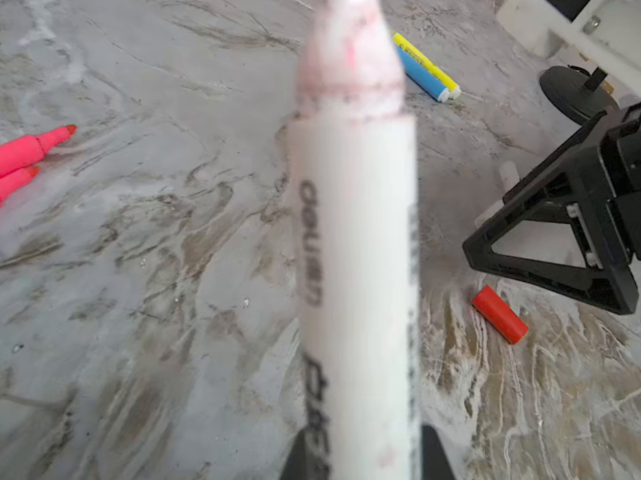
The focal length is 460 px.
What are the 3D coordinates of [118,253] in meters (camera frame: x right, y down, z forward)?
(-0.106, 0.005, 0.266)

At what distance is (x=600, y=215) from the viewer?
17.1 cm

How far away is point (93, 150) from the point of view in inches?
11.79

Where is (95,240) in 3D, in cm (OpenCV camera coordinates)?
(-11.8, -0.1, 26.6)

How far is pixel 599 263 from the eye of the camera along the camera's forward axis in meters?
0.19

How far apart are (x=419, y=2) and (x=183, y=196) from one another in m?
0.46

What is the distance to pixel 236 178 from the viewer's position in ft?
1.05

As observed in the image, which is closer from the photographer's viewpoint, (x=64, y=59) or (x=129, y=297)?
(x=129, y=297)

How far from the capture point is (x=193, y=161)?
1.045ft

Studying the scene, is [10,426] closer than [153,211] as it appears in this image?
Yes

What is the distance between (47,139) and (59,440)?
15.6 cm

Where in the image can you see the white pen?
[360,226]

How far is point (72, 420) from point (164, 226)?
10.3 centimetres

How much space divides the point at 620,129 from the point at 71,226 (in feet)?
0.90

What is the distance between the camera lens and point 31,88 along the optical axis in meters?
0.31

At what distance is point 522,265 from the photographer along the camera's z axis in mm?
219

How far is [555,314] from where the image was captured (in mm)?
334

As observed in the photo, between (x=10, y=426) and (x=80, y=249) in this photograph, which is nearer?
(x=10, y=426)
